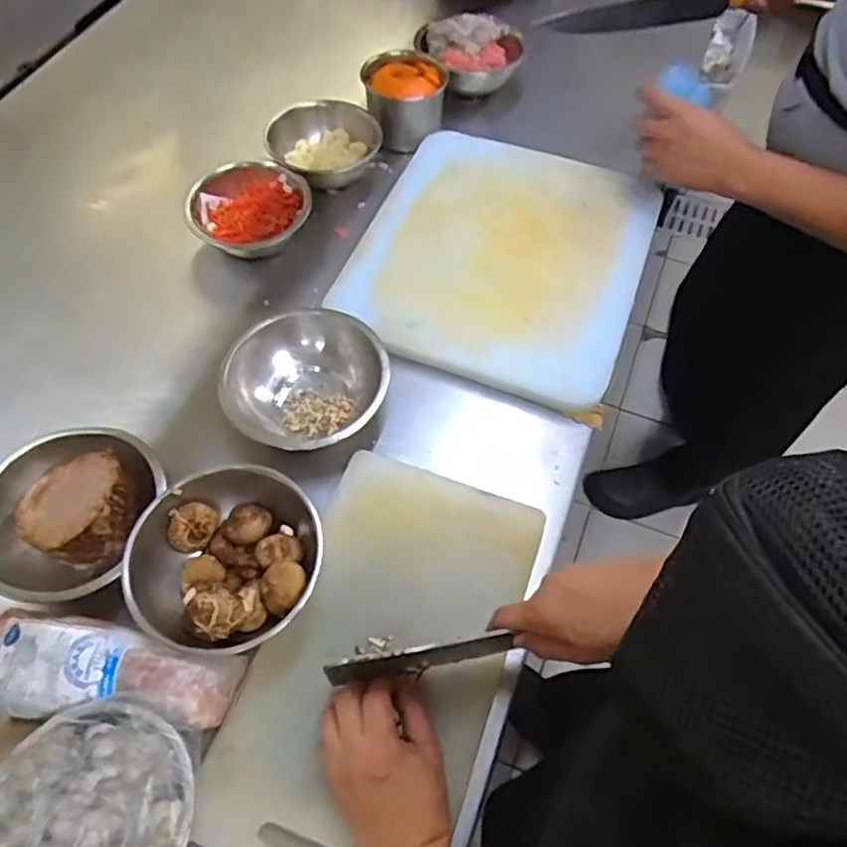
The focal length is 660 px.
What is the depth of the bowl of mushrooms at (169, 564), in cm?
61.5
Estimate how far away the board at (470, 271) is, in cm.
83.7
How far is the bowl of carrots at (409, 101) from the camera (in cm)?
95.8
